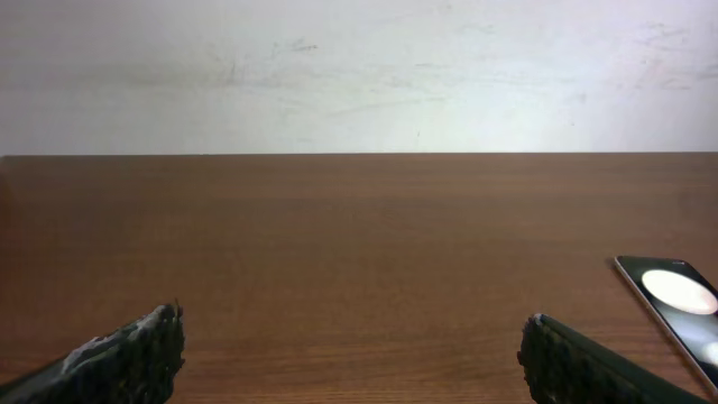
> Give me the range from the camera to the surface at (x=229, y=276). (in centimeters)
From the viewpoint of this photo, the surface at (x=229, y=276) is 36.3cm away.
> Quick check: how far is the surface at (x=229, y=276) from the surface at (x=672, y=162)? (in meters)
Going straight from the surface at (x=229, y=276) to the surface at (x=672, y=162) covers 0.723m.
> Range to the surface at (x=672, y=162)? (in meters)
The surface at (x=672, y=162) has a depth from the camera of 0.614m.
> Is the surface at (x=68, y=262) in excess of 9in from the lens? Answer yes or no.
yes
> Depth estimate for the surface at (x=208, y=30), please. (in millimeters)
The depth of the surface at (x=208, y=30) is 528mm.
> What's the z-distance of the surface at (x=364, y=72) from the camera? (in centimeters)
Looking through the camera, the surface at (x=364, y=72) is about 56.6cm away.
